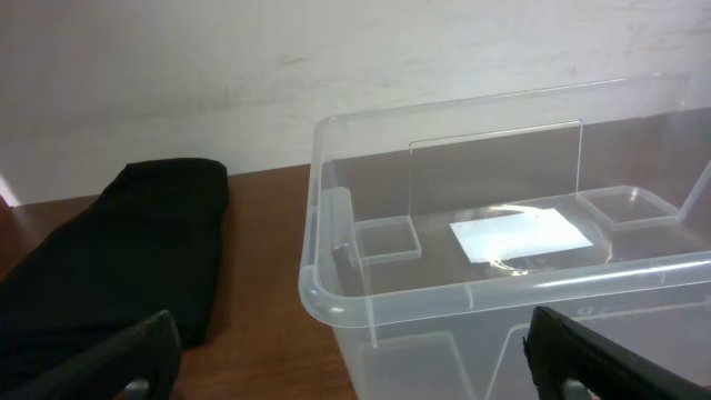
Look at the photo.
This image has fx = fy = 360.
1. Could you estimate how far the black garment located at 124,265 is from the fingertips of the gripper? Roughly is fine. Reply in plain English.
Right now, the black garment located at 124,265 is 13 inches from the gripper tips.
